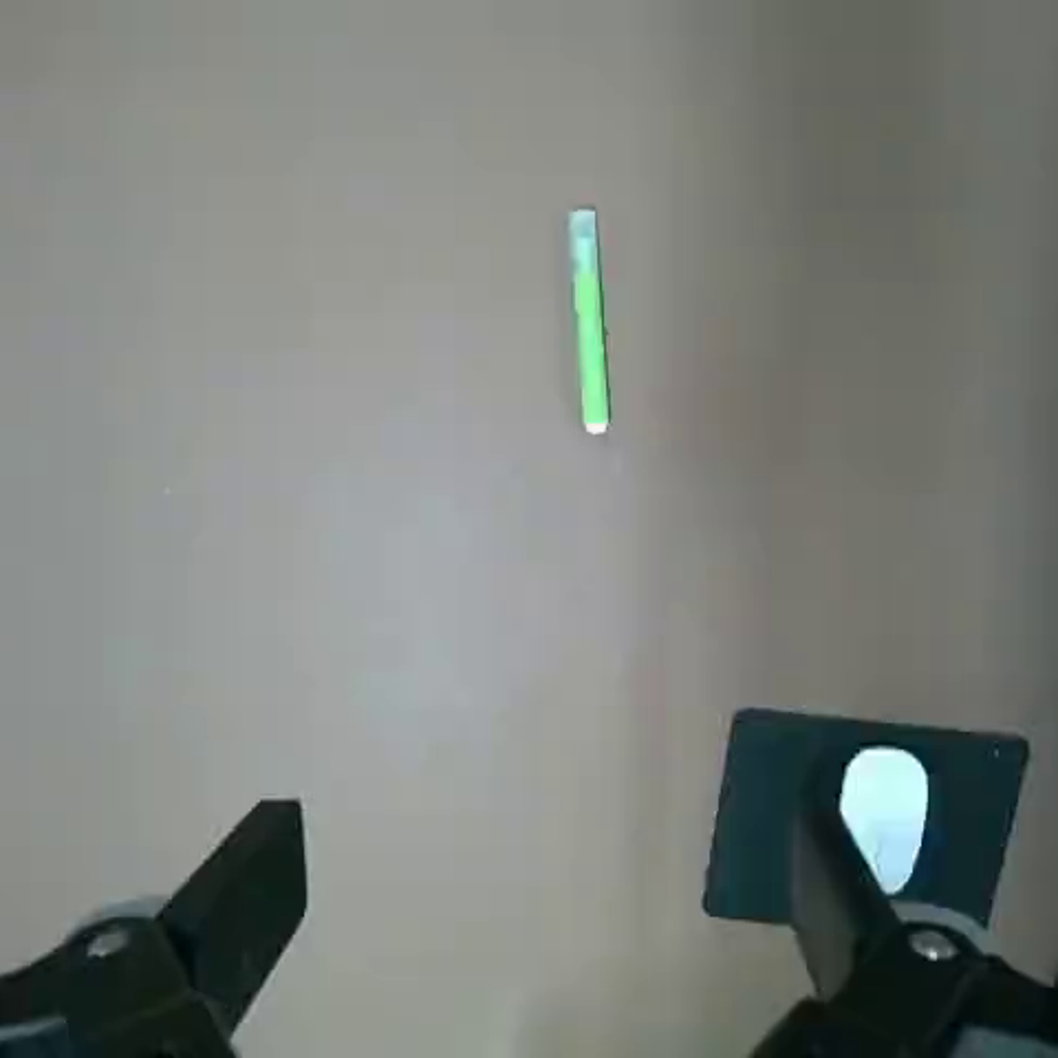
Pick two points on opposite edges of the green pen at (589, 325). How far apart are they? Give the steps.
True size ~ 13.4 cm
Endpoints: (581, 208), (597, 432)
Apparent size = sqrt((597 - 581)**2 + (432 - 208)**2) = 225 px
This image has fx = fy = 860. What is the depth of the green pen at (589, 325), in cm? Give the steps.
Depth = focal length * true size / apparent size = 860 * 13.4 / 225 = 51.2 cm
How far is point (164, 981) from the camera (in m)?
0.09
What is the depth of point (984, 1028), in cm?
8.9
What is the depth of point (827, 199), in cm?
51.0
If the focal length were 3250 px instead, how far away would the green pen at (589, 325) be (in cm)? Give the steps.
Depth = focal length * true size / apparent size = 3250 * 13.4 / 225 = 193.6 cm
